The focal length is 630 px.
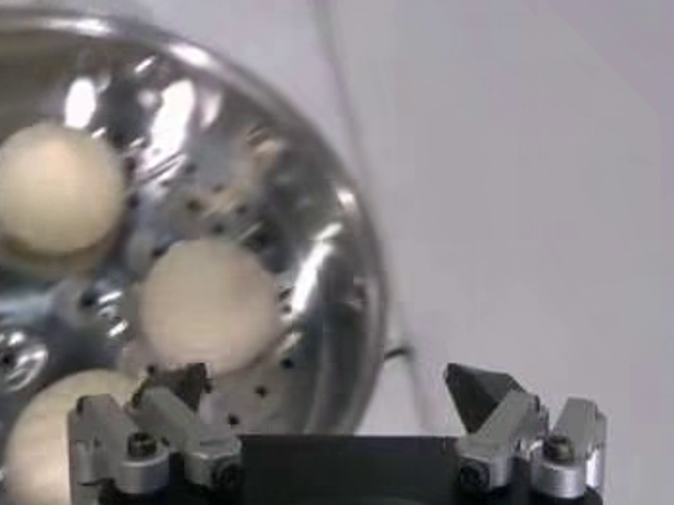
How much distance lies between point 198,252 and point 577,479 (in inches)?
9.35

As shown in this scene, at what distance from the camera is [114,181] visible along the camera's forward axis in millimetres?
352

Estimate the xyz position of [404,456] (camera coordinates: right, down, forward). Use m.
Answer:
(0.017, 0.052, 0.164)

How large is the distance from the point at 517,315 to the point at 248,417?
9.08 inches

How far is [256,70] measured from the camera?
2.352ft

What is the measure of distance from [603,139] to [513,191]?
0.291 feet

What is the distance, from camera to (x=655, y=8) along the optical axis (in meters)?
0.388

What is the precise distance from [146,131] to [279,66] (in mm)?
359

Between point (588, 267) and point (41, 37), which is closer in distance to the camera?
point (41, 37)

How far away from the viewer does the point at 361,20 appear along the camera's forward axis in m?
0.735

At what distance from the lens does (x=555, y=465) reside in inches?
5.99

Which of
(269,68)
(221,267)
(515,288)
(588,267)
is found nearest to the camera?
(221,267)

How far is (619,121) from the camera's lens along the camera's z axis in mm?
408

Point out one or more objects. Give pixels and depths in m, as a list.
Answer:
- baozi (54, 189): 0.327 m

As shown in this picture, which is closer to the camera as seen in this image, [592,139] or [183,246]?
[183,246]

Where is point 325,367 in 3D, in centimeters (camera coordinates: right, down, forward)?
(-0.7, 6.7, 37.0)

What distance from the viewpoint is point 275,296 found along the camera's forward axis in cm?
35.4

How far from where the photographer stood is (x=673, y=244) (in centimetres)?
37.2
